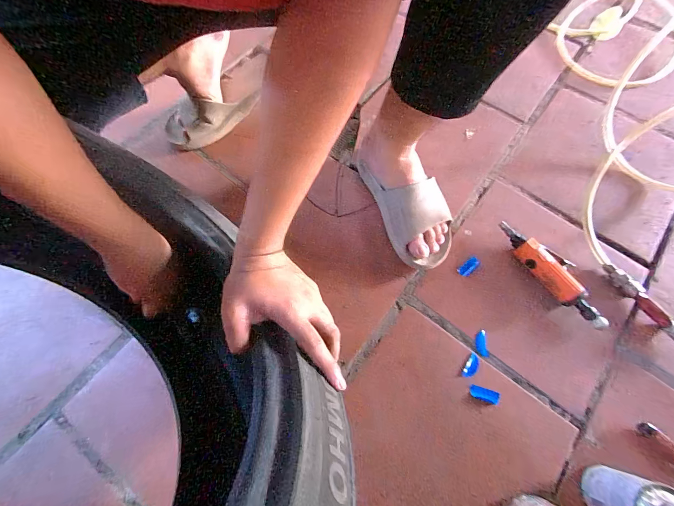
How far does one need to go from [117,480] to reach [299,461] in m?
0.398

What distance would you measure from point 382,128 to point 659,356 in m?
0.582

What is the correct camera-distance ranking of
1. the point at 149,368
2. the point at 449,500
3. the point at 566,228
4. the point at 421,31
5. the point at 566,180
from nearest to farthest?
the point at 421,31 → the point at 449,500 → the point at 149,368 → the point at 566,228 → the point at 566,180

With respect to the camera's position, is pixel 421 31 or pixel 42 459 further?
pixel 42 459

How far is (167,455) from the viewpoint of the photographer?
440mm

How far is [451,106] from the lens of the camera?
1.268 ft

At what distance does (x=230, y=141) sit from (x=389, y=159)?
327mm

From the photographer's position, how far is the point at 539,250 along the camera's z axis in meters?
0.527

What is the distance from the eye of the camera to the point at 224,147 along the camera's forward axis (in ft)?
2.039

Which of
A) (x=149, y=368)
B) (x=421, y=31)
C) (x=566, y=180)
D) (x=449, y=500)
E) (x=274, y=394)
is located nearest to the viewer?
(x=274, y=394)

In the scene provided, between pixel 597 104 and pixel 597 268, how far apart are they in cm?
38.5

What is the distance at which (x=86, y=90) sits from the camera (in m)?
0.399

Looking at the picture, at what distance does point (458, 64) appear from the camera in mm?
357

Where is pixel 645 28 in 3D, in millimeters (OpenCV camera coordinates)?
(731, -531, 738)

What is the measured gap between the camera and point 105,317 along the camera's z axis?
1.626 feet

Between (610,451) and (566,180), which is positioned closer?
(610,451)

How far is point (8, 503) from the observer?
40.7cm

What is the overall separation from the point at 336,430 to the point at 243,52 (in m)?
0.819

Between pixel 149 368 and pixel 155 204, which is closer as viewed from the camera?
pixel 155 204

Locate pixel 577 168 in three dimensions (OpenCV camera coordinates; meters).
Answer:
(0.499, -0.176, 0.647)

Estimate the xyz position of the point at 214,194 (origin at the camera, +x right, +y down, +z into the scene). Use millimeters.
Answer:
(-244, -116, 621)

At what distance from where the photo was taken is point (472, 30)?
1.087 feet

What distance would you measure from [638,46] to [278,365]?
1055 mm
